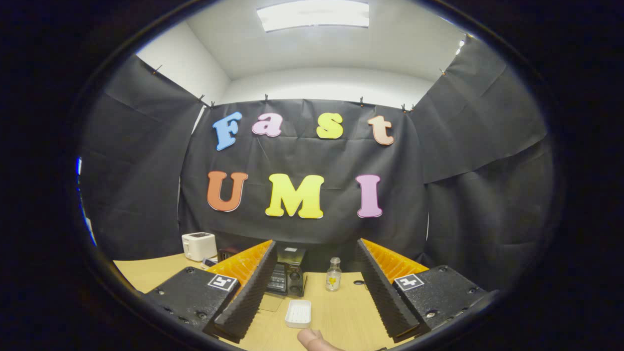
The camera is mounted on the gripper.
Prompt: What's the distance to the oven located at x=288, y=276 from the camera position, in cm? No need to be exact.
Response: Approximately 46 cm.

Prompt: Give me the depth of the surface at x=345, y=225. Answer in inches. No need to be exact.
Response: Approximately 35 in.

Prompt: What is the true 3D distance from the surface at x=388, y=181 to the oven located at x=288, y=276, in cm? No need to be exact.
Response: Approximately 87 cm.

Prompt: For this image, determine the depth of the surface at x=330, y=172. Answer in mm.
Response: Approximately 1018 mm.

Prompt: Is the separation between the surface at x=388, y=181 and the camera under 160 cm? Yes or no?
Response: Yes.

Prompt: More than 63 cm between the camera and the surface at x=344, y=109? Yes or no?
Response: Yes.

